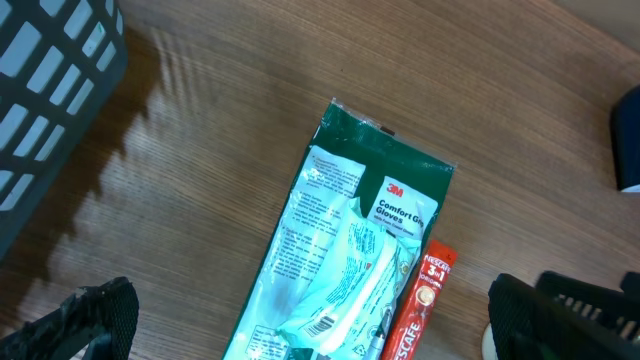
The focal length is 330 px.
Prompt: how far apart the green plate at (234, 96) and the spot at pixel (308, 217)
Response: Not in frame

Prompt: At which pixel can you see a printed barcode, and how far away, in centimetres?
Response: (320, 325), 24.0 centimeters

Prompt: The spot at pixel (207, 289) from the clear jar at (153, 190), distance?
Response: Not in this picture

